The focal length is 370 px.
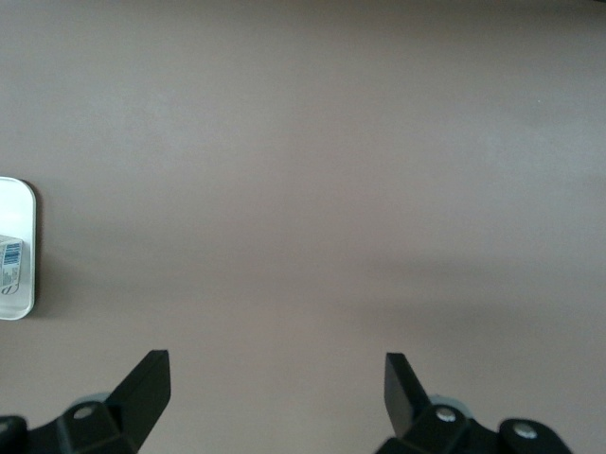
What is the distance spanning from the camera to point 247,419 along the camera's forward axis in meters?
0.60

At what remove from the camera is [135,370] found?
0.13 meters

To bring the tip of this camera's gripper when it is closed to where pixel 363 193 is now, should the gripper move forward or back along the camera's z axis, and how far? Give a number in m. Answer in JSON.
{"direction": "forward", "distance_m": 0.377}

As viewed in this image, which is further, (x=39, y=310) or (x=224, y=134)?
(x=39, y=310)

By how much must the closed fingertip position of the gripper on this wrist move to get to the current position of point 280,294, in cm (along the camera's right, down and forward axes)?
(-2.7, 4.2, 40.1)

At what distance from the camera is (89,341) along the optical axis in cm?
58.0

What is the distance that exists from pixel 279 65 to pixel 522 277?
1.576 feet

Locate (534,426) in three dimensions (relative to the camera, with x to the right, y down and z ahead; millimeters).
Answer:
(61, 53, 96)

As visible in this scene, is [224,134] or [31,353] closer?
[224,134]

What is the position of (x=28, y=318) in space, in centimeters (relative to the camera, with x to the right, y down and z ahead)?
(-43.8, 14.3, 57.5)

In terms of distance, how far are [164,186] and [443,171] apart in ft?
1.35

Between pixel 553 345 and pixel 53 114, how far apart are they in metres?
0.84

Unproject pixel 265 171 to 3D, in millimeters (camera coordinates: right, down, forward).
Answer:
(-58, -83, 538)

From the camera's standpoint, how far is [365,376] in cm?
58.2

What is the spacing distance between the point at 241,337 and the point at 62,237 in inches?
12.36

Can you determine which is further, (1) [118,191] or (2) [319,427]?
(2) [319,427]

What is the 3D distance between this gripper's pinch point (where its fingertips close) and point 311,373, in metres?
0.45

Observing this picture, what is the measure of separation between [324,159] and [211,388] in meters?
0.41

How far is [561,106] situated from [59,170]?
74.0 centimetres

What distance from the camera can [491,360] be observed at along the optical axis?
22.67 inches

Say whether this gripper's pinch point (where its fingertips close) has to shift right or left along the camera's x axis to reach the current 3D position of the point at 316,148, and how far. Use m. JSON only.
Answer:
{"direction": "right", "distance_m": 0.027}

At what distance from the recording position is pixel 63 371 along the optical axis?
0.59m

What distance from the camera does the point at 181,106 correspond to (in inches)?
20.73

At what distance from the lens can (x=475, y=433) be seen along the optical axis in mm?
102

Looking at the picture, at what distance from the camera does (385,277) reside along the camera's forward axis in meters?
0.56
